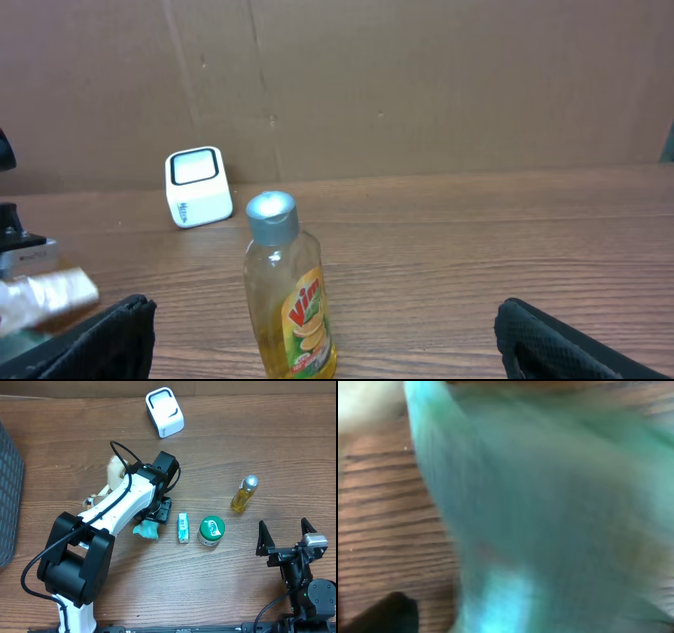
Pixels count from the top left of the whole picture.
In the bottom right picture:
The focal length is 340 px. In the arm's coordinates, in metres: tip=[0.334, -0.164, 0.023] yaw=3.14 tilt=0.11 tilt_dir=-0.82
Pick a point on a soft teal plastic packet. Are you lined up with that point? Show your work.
Soft teal plastic packet: pixel (570, 513)
Spot straight below the gripper: (523, 560)
Gap right in the image ≈ 0.015 m
Gap up in the image ≈ 0.019 m
Image right, in the arm's axes = (cos(yaw), sin(yaw)) = (cos(3.14), sin(3.14)) = (-1.000, 0.002)
Image up, in the arm's axes = (-sin(yaw), cos(yaw)) = (-0.002, -1.000)
Move = gap right × image right + gap up × image up = 0.015 × (-1.000, 0.002) + 0.019 × (-0.002, -1.000) = (-0.015, -0.019) m
New position = tip + move = (0.334, -0.164) + (-0.015, -0.019) = (0.319, -0.183) m
Distance to move = √((-0.015)² + (-0.019)²) = 0.024 m
Lined up (within 0.02 m)? 0.024 ≥ 0.02, so no
